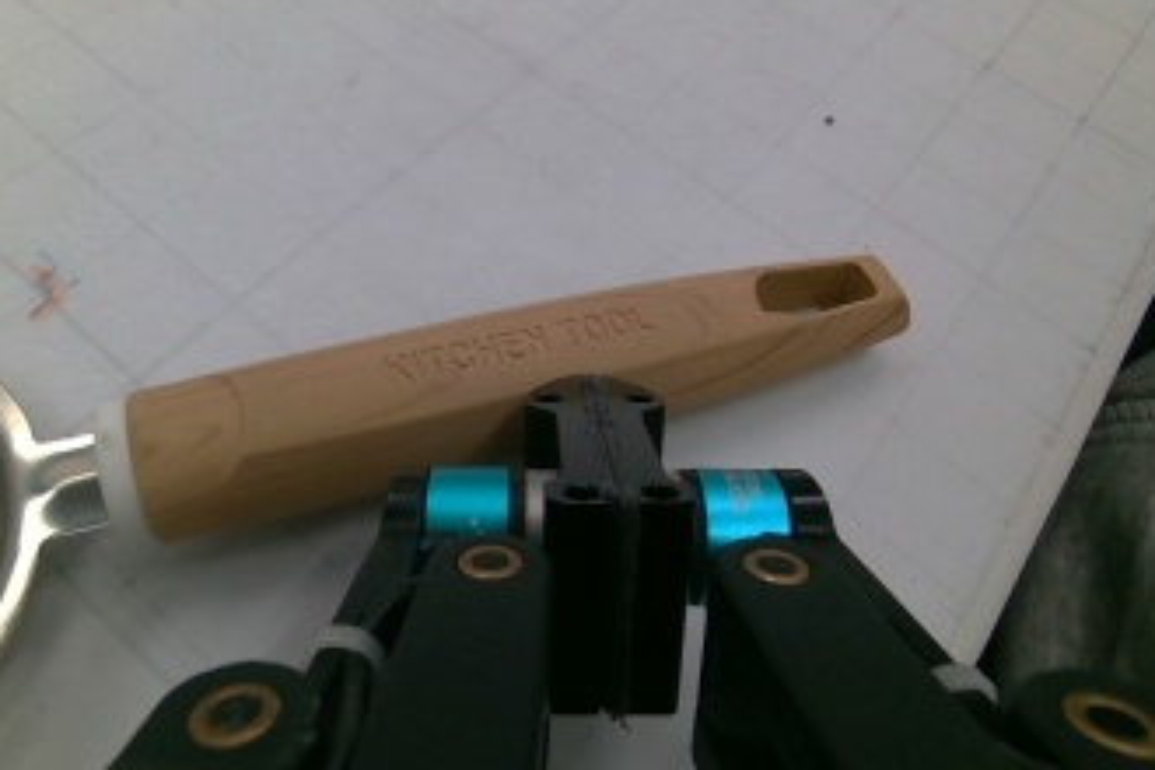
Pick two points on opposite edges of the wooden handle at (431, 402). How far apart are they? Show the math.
Physical size ≈ 11.6 cm
Edge pixels: (103, 480), (901, 292)
Size in the image = √((901 - 103)² + (480 - 292)²) = 820 px
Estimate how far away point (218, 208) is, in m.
0.133
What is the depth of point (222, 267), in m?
0.127
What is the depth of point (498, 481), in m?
0.079
